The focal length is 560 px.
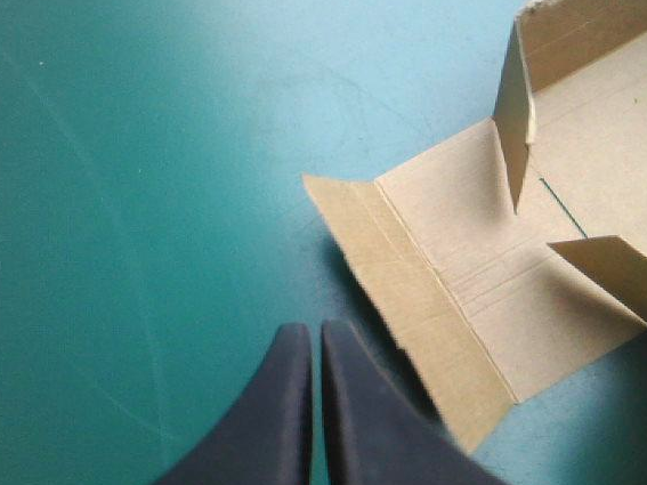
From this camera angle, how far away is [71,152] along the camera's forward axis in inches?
16.00

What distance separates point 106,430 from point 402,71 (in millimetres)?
317

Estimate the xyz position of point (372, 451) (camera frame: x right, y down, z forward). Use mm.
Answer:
(6, 26, 73)

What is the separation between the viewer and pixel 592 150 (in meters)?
0.38

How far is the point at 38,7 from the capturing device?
0.44m

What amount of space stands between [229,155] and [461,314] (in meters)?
0.19

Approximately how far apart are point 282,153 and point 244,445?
13.34 inches

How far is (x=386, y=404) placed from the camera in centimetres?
8.5

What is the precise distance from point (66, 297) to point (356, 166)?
21.7 cm

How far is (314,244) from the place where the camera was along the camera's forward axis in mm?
384

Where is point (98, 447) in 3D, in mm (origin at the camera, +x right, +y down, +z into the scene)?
(-140, 128, 358)

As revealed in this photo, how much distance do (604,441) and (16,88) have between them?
0.47m

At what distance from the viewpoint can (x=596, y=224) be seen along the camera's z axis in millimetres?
373

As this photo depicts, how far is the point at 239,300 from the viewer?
0.38 m

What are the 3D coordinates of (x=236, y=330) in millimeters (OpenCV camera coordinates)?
(-57, 58, 372)

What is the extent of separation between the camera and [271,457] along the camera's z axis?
0.07 m

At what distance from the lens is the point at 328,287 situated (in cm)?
37.7

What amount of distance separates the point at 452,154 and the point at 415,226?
2.31 inches
